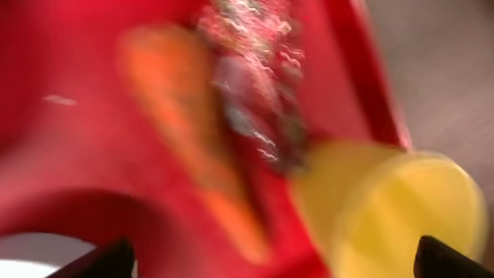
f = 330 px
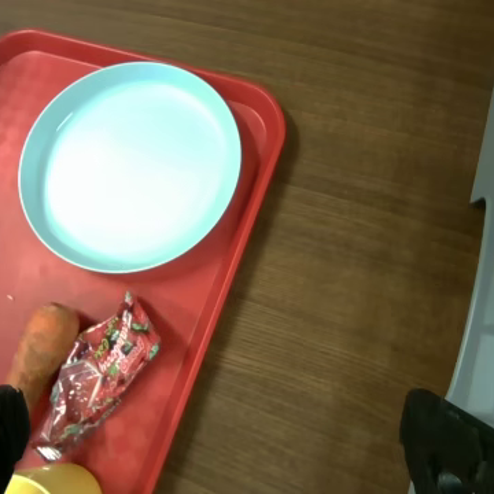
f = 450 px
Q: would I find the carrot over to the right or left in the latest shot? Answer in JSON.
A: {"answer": "left"}
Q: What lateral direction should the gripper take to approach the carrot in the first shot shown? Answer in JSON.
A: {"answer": "left"}
